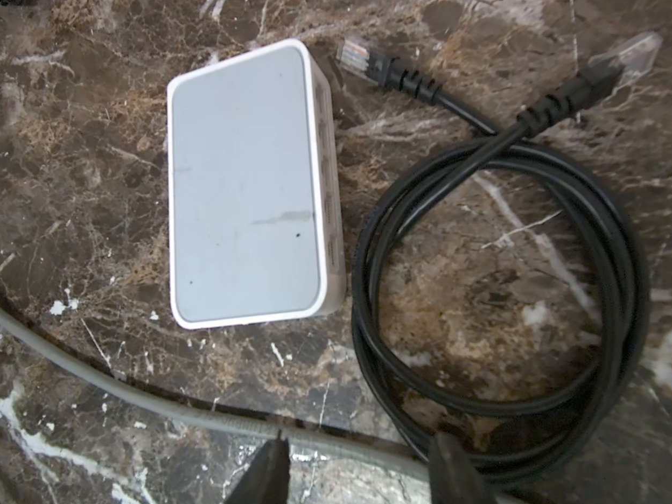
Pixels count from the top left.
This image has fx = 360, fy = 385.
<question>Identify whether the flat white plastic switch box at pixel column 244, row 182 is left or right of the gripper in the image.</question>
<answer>Should be left.</answer>
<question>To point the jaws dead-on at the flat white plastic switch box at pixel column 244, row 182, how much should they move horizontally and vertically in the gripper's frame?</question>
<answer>It's 4.4 cm left and 4.5 cm up.</answer>
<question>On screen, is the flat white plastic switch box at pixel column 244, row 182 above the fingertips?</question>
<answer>Yes.</answer>
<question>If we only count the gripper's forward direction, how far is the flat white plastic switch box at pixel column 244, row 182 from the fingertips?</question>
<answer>I'd say 7.9 cm.</answer>
